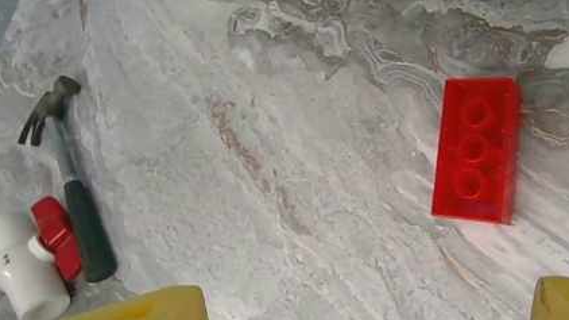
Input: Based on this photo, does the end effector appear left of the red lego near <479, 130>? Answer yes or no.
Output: yes
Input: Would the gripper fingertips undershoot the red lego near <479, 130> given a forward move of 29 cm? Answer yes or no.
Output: no
